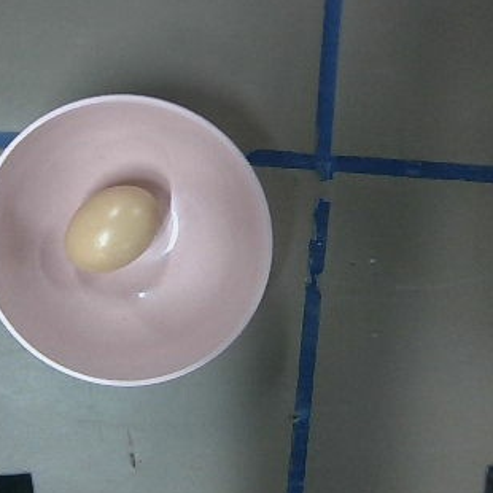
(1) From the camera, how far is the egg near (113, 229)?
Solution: 39.5cm.
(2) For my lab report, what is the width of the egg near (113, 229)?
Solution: 5.6cm.
